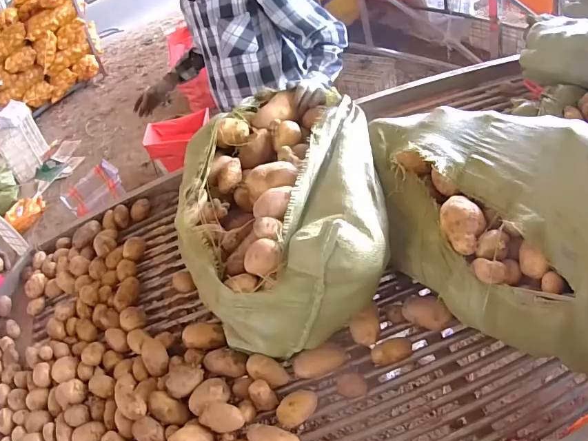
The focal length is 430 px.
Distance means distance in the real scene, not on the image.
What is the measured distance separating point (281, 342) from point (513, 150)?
0.52 meters

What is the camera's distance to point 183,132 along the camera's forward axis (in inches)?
77.16

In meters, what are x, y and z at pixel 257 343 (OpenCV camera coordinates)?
(-0.068, 0.216, 0.730)

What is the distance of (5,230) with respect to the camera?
2325mm

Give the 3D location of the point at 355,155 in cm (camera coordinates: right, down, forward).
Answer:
(11.0, -11.9, 76.2)

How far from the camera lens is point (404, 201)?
0.74 m

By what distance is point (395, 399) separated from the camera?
2.172 feet

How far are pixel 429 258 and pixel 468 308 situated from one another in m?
0.11

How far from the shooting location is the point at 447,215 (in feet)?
2.04

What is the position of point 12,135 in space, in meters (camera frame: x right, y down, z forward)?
(-2.523, -0.792, 3.114)

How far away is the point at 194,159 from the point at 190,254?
0.818 ft

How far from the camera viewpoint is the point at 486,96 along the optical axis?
117.4 cm

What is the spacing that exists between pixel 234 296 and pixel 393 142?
0.43 meters

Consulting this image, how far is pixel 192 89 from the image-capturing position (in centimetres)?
315.3

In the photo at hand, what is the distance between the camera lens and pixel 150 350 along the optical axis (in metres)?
0.80

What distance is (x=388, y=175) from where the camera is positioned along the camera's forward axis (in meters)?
0.78
